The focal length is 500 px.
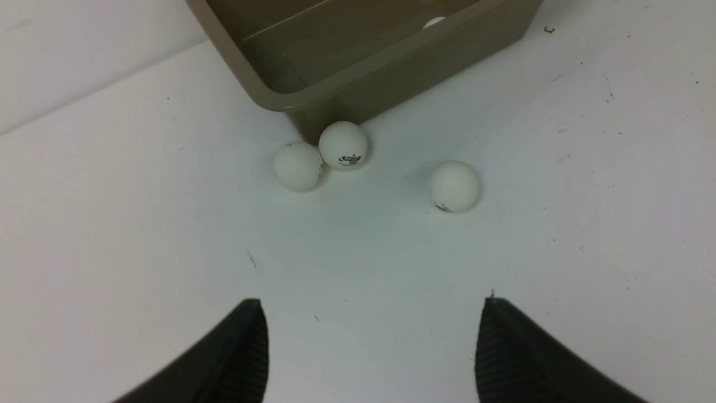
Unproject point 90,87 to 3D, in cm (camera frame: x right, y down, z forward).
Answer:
(-26.3, -11.7, 49.3)

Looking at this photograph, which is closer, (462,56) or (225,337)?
(225,337)

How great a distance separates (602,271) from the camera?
0.361 meters

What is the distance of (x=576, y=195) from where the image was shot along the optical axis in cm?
39.6

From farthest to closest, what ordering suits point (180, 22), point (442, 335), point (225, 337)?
point (180, 22) > point (442, 335) > point (225, 337)

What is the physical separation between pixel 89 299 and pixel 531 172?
1.170ft

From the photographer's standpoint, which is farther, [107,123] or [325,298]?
[107,123]

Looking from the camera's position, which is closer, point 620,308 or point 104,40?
point 620,308

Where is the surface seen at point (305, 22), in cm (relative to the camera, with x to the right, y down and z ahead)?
(-5.7, -19.3, 52.5)

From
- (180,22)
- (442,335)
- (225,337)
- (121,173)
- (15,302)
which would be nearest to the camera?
(225,337)

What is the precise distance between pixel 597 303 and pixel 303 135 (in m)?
0.255

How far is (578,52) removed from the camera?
48.1cm

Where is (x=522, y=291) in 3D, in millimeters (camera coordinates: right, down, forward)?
(114, 59, 358)

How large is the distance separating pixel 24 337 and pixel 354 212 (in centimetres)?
25.8

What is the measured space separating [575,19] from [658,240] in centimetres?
25.2

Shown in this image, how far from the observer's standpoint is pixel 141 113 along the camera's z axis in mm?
481

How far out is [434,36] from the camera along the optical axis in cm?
36.1

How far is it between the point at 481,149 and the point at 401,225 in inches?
3.94

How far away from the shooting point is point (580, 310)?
1.140 ft

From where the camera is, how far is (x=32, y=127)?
0.481 m

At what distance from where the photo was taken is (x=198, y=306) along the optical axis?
0.370 m

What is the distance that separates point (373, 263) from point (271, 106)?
13.6 cm

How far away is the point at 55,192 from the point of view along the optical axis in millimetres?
437
